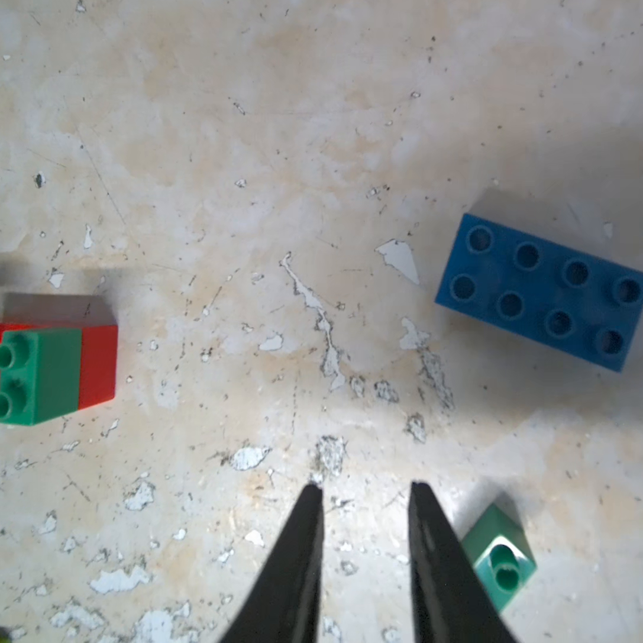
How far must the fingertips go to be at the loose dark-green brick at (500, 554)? The loose dark-green brick at (500, 554) lies roughly 3in from the fingertips.
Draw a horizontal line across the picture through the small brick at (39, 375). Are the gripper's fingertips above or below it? The gripper's fingertips appear below the small brick at (39, 375) in the picture.
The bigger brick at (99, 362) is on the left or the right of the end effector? With the gripper as reference, the bigger brick at (99, 362) sits to the left.
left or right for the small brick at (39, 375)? Measured against the claw, the small brick at (39, 375) lies left.
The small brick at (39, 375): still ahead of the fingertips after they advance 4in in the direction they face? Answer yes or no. no
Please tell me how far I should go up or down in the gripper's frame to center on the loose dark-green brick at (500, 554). The TCP, moving up or down in the gripper's own frame to center on the loose dark-green brick at (500, 554), needs to go 2in down.
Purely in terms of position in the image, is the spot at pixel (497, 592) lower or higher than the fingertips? In the image, the spot at pixel (497, 592) appears lower than the fingertips.
